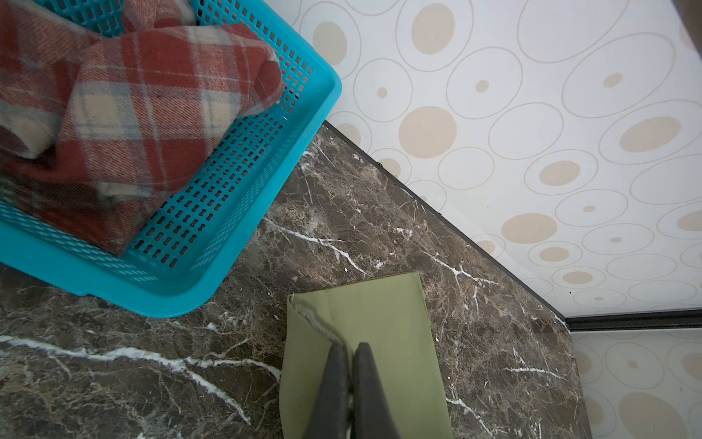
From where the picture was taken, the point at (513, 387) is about 49.1 cm away.
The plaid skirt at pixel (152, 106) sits 22.1 cm from the camera.
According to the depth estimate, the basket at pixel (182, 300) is 17.0 cm from the camera.
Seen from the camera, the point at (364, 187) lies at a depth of 46.4 cm.
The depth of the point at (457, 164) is 49.9 cm.
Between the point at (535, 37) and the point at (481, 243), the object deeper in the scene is the point at (481, 243).
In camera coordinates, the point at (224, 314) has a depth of 27.3 cm.
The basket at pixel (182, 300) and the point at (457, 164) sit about 49.6 cm from each other.
